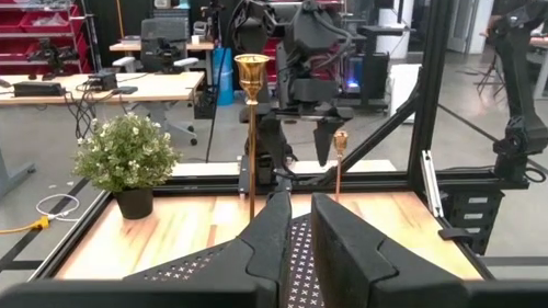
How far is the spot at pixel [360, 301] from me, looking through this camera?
Measured from the camera, the spot at pixel [360, 301] is 0.07 m away.
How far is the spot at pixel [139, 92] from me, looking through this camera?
The distance between the lens and the spot at pixel [139, 92] is 2.24 m.
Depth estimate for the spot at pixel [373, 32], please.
The spot at pixel [373, 32] sits 4.36 m from the camera.
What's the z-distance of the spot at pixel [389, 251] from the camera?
The spot at pixel [389, 251] lies at roughly 0.07 m from the camera.
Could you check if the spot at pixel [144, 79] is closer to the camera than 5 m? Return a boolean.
True
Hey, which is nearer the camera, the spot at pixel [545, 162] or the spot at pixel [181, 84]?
The nearer to the camera, of the spot at pixel [545, 162] and the spot at pixel [181, 84], is the spot at pixel [181, 84].
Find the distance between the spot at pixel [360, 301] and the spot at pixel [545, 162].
The 3D distance between the spot at pixel [360, 301] and the spot at pixel [545, 162] comes to 3.93 m.
